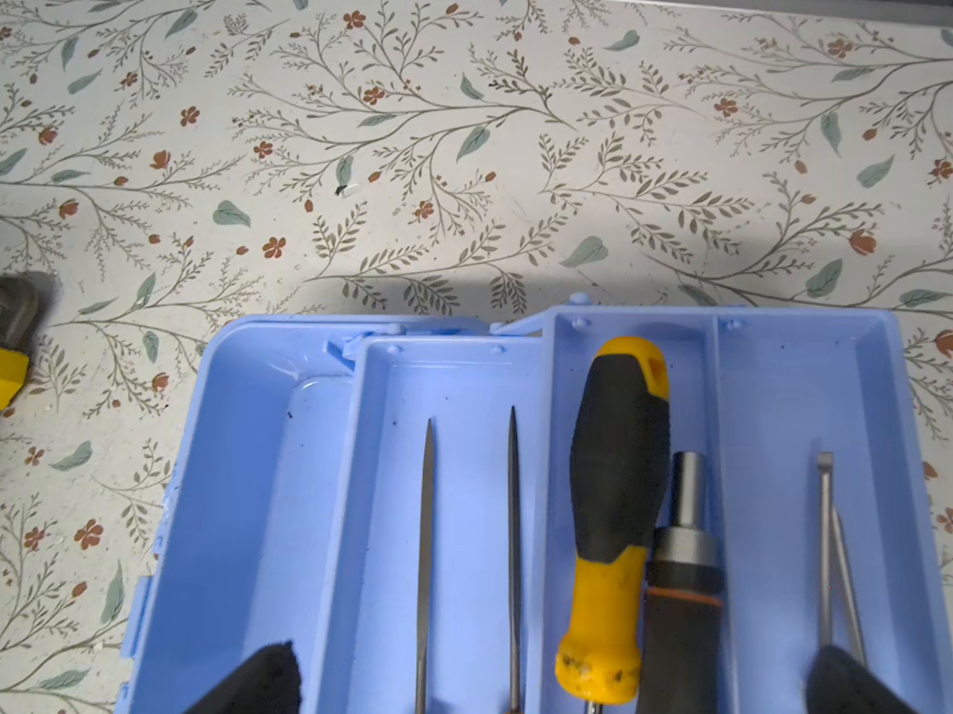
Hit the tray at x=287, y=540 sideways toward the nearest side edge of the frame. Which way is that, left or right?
left
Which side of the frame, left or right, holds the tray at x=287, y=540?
left
